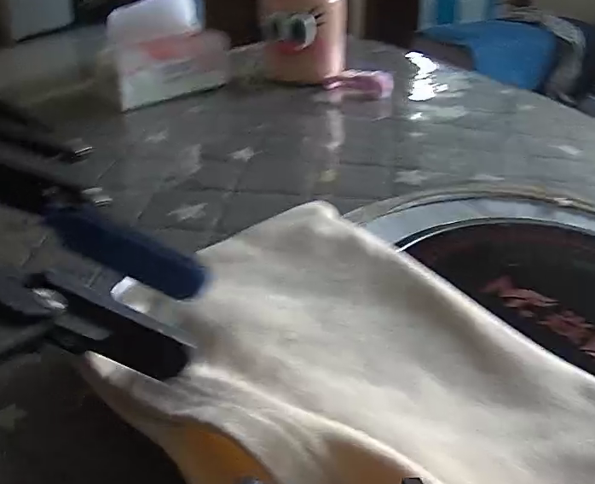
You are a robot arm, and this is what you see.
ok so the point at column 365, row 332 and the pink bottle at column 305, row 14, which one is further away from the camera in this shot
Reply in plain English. Of the pair the point at column 365, row 332 and the pink bottle at column 305, row 14, the one farther out is the pink bottle at column 305, row 14.
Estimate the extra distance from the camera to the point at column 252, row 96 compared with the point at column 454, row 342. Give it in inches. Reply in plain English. The camera's distance to the point at column 252, row 96 is greater than its distance to the point at column 454, row 342 by 13.5 in.
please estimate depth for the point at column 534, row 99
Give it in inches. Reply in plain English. The camera sees the point at column 534, row 99 at a depth of 25.3 in.
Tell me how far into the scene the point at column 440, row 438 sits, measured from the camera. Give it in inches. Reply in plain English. From where the picture was taken, the point at column 440, row 438 is about 8.6 in away.
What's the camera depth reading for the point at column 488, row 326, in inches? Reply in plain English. From where the picture was taken, the point at column 488, row 326 is about 10.6 in away.
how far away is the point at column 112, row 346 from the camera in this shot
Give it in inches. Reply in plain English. The distance between the lens and the point at column 112, row 346 is 7.2 in.
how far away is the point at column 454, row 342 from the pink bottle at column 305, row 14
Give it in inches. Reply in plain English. The direct distance between the pink bottle at column 305, row 14 and the point at column 454, row 342 works out to 17.5 in.
